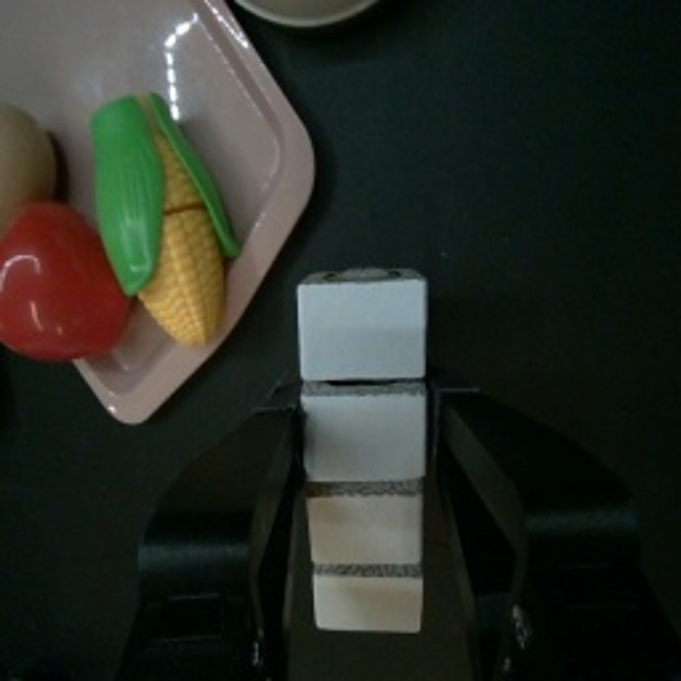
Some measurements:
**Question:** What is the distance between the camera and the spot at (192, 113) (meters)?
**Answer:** 0.18

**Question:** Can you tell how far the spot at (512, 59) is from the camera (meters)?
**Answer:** 0.15

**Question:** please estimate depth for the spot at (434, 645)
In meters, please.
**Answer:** 0.20

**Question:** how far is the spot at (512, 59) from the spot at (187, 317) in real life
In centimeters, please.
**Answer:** 14

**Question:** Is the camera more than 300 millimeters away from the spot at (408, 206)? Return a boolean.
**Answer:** False

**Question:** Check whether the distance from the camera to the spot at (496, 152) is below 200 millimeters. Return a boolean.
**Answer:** True

